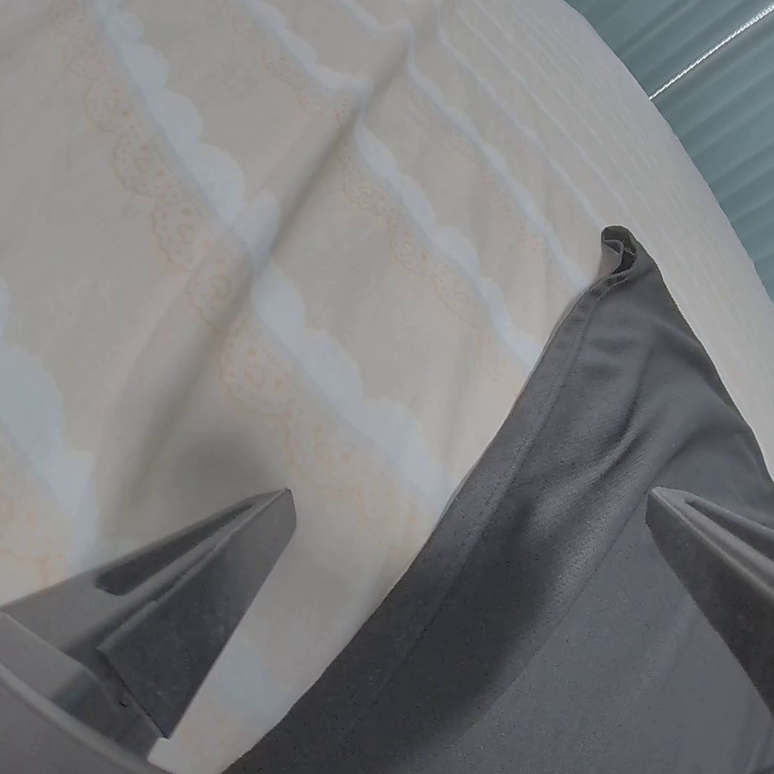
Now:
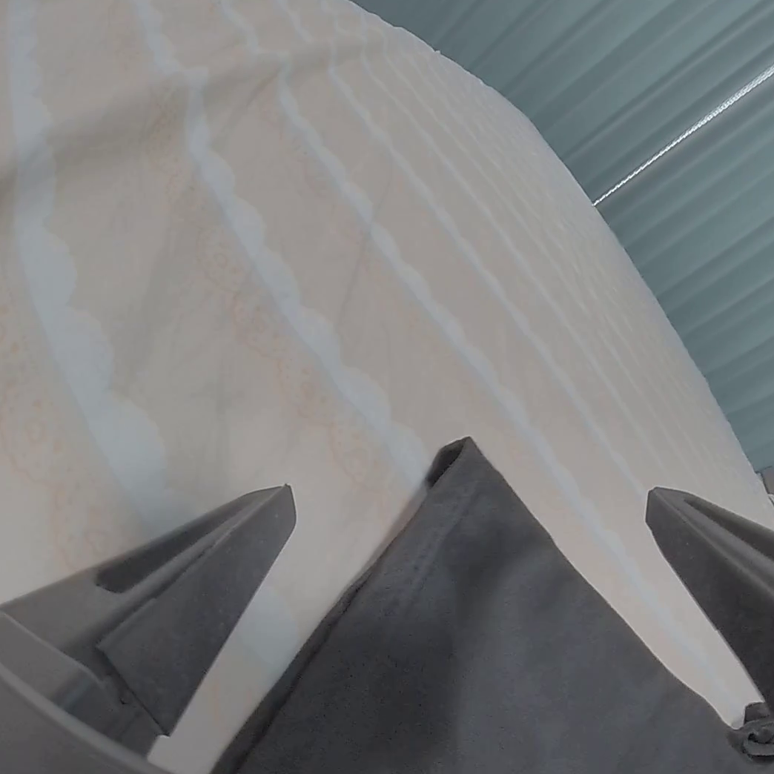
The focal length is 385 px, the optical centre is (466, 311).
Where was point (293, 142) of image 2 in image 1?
[480, 43]
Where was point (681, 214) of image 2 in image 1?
[732, 108]
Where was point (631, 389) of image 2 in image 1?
[685, 228]
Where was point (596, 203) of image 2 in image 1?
[654, 98]
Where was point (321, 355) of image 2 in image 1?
[535, 148]
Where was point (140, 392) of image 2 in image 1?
[484, 144]
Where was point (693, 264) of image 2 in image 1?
[743, 155]
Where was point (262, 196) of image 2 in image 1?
[483, 72]
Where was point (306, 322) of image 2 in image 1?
[525, 133]
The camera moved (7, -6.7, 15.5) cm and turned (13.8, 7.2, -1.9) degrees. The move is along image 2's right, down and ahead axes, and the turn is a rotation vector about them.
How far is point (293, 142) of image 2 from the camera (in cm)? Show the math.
In image 1: (480, 43)
Lens distortion: too large to triangulate
Depth by eye: about 18.6 cm
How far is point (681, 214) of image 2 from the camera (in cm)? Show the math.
In image 1: (732, 108)
Lens distortion: too large to triangulate
Depth by eye: about 122.5 cm
